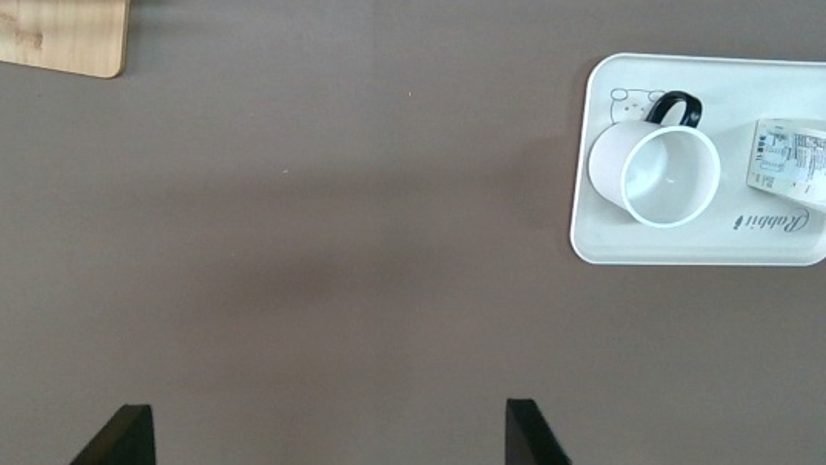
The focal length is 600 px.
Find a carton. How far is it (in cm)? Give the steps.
Location: (805, 160)
Opposite edges: (801, 203), (813, 124)
Apparent size = √((813 - 801)² + (203 - 124)²) = 80 px
Real size ≈ 7.6 cm
Depth = focal length × real size / apparent size = 600 × 7.6 / 80 = 57.0 cm
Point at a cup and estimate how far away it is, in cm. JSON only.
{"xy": [669, 176], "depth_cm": 61.2}
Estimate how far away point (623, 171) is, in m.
0.55
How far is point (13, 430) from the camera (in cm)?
62.6
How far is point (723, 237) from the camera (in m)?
0.65
